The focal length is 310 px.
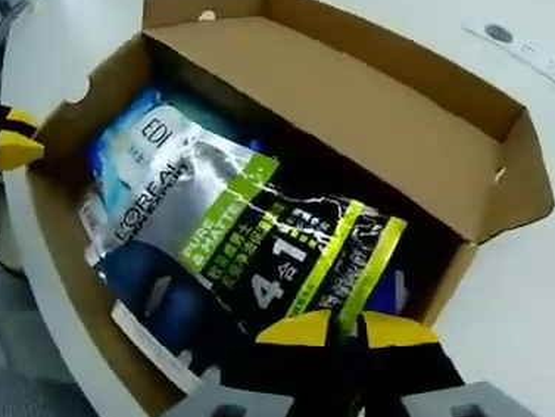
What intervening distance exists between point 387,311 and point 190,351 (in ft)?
0.329

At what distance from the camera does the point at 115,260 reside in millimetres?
169

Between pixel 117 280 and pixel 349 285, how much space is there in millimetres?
132

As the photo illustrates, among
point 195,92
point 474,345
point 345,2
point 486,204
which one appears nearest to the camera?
point 486,204

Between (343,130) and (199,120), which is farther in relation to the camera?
(199,120)

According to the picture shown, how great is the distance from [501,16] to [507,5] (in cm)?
5.5

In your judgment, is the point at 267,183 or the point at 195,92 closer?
the point at 267,183

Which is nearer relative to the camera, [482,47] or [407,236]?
[407,236]

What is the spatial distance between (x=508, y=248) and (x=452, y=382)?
0.583 feet

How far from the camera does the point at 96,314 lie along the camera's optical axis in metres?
0.148

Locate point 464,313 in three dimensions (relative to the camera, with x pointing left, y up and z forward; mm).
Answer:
(-122, -76, 175)

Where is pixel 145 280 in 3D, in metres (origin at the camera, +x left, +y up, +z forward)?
(0.075, -0.041, 0.159)

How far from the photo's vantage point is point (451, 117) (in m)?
0.216

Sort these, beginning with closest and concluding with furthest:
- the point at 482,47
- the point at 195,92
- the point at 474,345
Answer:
the point at 474,345 < the point at 195,92 < the point at 482,47

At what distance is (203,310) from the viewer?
146mm

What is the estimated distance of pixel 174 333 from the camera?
144mm

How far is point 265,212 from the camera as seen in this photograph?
0.156 metres

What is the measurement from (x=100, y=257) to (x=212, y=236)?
0.082 meters

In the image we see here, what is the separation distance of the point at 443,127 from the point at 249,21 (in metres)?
0.224

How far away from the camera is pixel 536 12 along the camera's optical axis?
0.285 m

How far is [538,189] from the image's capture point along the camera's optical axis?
101 mm

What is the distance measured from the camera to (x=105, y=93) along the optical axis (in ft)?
0.762

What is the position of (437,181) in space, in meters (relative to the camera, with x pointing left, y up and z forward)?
(-0.079, 0.012, 0.139)
